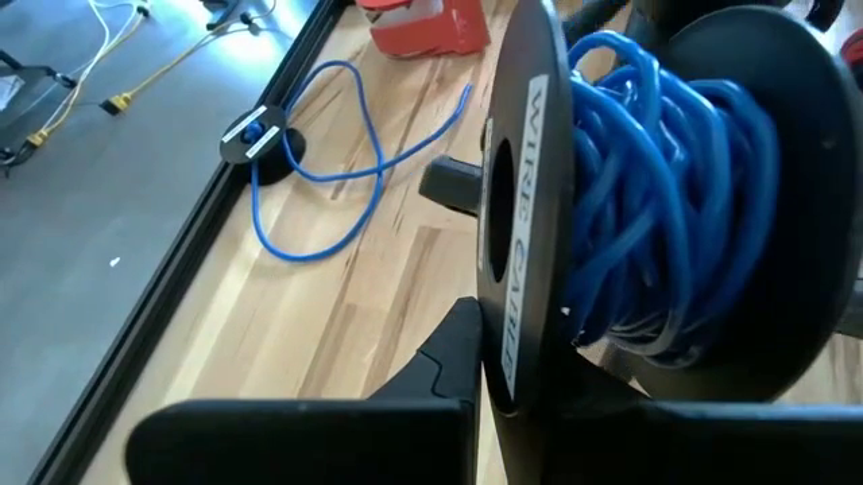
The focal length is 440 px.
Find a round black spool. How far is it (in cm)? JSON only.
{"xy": [262, 150], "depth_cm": 37.7}
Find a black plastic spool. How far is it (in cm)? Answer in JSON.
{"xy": [816, 241], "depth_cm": 6.8}
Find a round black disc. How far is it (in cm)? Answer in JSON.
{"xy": [529, 175], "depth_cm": 6.8}
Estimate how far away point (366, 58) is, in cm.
45.8
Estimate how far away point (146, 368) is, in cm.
33.5
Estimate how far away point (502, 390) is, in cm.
8.2
